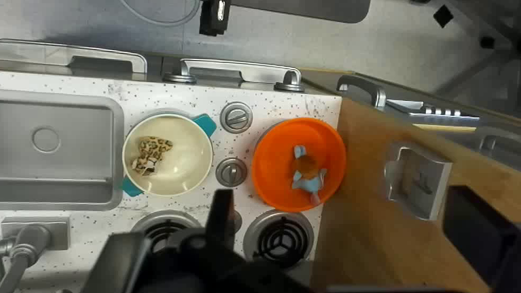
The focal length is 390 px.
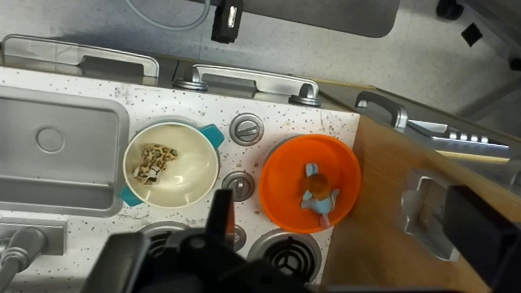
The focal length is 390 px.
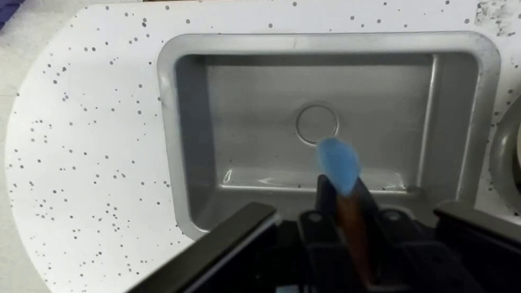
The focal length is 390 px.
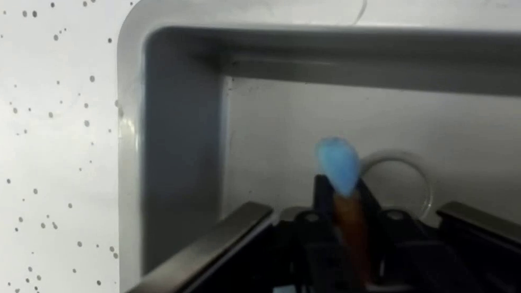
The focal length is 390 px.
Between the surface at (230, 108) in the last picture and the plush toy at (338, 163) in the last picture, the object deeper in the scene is the surface at (230, 108) in the last picture.
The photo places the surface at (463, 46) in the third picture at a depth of 26.2 cm.
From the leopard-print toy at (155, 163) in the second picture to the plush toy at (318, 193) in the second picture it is 24.9 cm.
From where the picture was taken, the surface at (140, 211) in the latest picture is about 19.4 cm away.
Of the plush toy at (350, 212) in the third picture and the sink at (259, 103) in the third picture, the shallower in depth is the plush toy.
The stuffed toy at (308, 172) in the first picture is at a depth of 64.8 cm.
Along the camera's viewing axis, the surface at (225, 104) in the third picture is 37.4 cm out.
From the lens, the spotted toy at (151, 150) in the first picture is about 57.1 cm away.
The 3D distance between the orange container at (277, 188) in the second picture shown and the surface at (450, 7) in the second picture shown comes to 87.8 cm.
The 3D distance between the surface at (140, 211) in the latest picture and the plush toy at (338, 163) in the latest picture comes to 10.1 cm.
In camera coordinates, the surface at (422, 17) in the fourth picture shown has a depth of 13.1 cm.
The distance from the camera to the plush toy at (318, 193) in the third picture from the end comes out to 60.2 cm.
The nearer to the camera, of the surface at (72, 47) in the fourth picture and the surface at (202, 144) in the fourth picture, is the surface at (72, 47) in the fourth picture.
